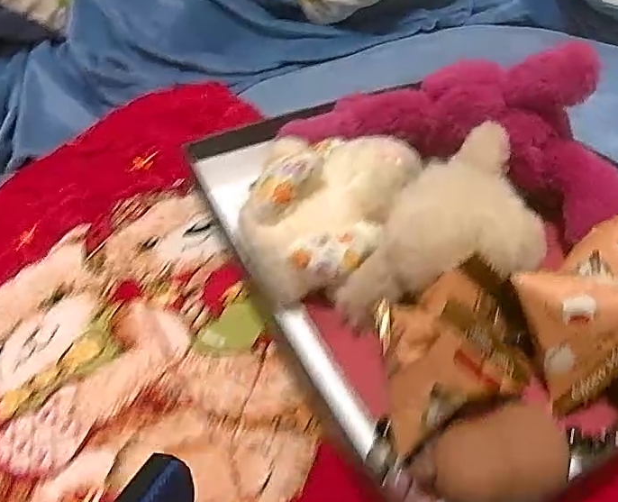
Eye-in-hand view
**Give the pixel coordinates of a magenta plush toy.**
(541, 132)

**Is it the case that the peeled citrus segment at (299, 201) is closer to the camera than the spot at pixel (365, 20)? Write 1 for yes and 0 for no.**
peeled citrus segment not found

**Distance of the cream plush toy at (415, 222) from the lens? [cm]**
20.4

